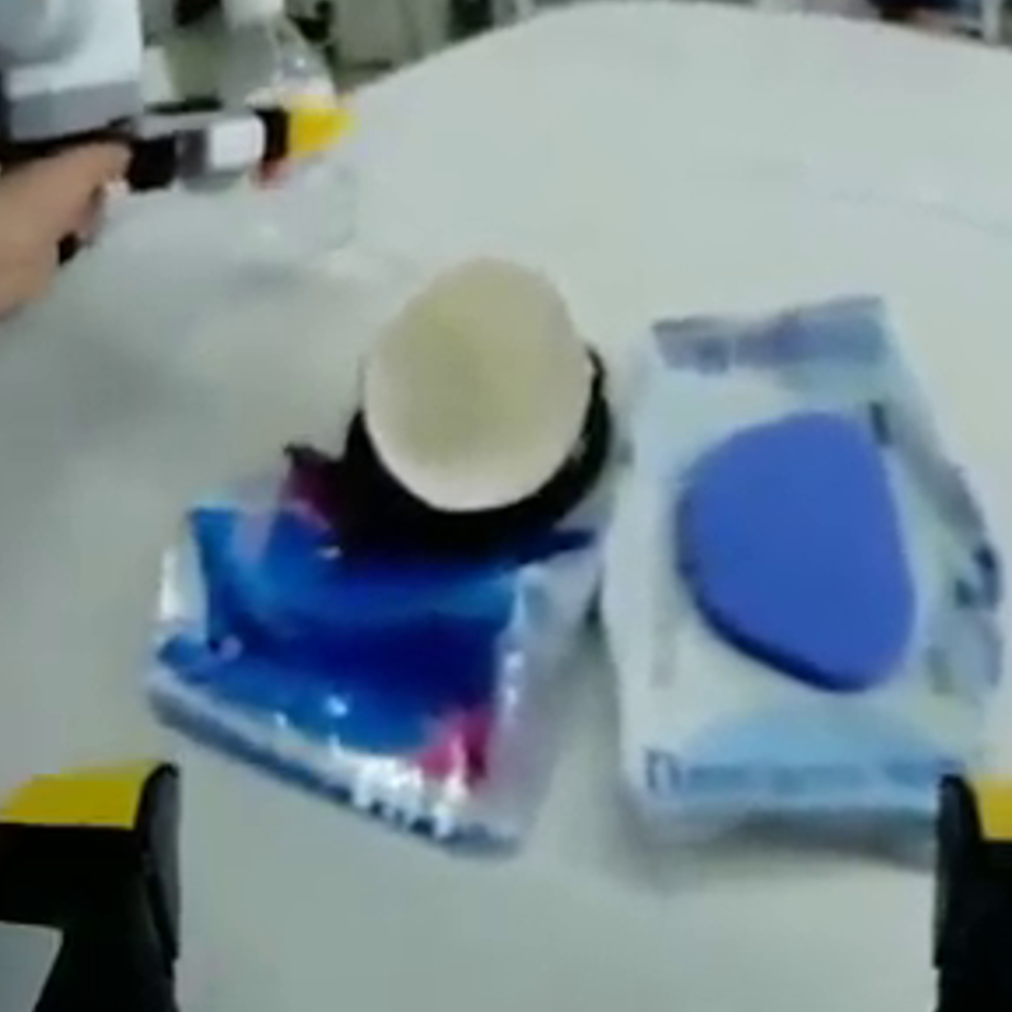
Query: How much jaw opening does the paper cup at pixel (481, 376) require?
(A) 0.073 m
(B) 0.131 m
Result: (A) 0.073 m
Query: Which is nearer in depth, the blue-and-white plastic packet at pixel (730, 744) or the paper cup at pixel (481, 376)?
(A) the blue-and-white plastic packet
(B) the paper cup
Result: (A) the blue-and-white plastic packet
